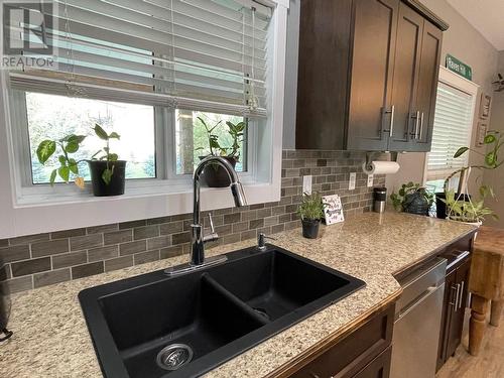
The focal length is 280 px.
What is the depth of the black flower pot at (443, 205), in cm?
233.0
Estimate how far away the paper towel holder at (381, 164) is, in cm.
200.4
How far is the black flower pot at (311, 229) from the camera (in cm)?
145.5
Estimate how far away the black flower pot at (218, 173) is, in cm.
124.2
